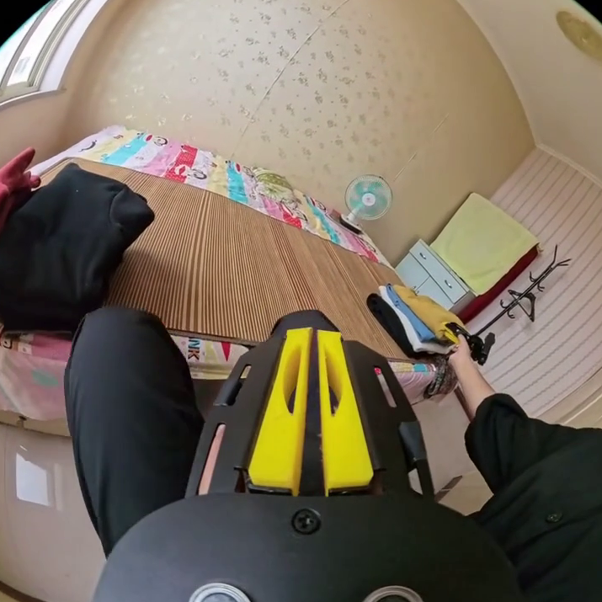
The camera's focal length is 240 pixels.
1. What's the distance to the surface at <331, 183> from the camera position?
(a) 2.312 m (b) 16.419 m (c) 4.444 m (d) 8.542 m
(a) 2.312 m
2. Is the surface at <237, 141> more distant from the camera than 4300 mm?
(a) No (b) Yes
(a) No
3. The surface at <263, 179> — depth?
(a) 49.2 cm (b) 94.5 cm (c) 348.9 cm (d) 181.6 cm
(d) 181.6 cm
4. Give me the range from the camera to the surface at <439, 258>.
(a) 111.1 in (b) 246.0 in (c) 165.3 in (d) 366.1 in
(a) 111.1 in
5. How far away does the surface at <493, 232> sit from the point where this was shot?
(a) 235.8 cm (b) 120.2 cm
(a) 235.8 cm
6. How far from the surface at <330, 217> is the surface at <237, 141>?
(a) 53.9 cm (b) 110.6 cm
(b) 110.6 cm
